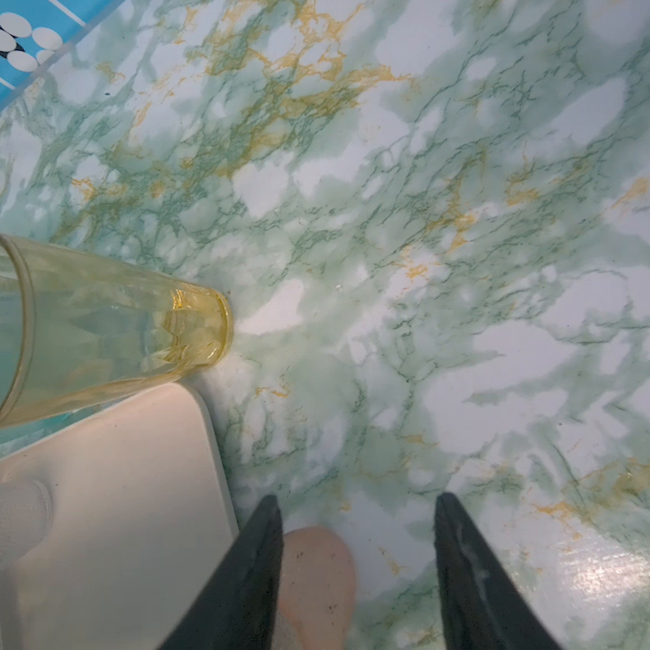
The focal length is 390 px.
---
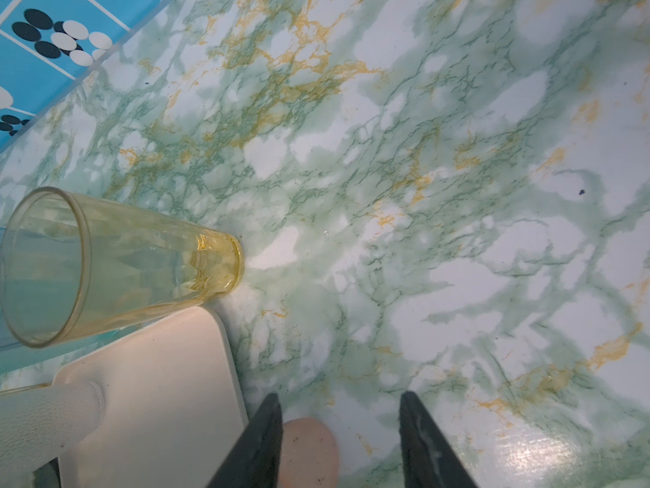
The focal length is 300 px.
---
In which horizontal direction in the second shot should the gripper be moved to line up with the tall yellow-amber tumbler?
left
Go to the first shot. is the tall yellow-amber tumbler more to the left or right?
left
